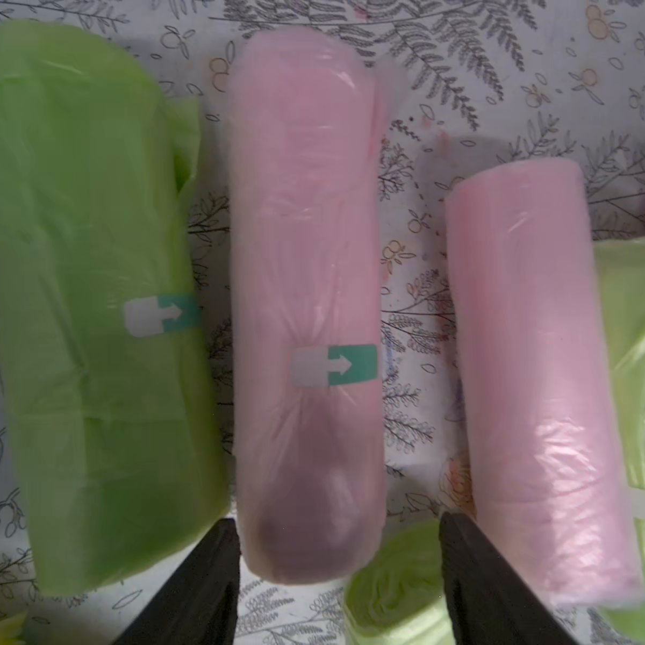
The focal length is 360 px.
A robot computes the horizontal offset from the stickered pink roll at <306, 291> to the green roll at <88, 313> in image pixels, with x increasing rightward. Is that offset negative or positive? negative
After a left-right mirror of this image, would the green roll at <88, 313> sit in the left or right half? right
